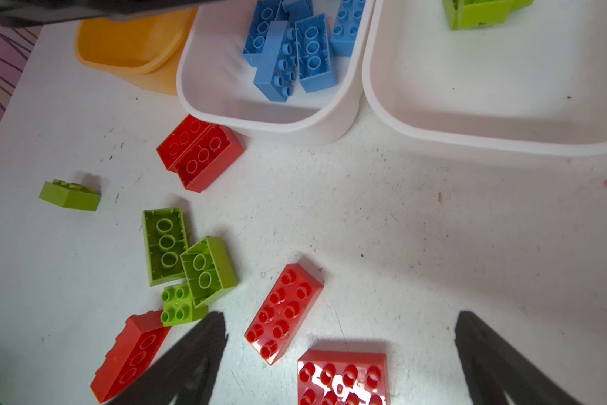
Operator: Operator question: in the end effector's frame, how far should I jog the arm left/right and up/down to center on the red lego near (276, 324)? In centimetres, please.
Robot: To center the red lego near (276, 324) on the tool axis, the gripper moves 4.6 centimetres left and 9.2 centimetres down.
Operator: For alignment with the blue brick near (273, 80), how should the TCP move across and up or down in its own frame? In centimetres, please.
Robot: Move the gripper 5.6 centimetres left and 6.3 centimetres up.
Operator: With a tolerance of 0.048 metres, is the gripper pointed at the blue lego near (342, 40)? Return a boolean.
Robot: False
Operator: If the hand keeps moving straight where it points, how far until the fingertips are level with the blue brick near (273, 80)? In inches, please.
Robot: About 7.3 inches along the axis.
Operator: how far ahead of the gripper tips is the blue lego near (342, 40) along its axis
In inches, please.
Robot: 7.9 inches or so.
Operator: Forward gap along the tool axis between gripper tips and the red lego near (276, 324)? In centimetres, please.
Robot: Roughly 6.6 centimetres.
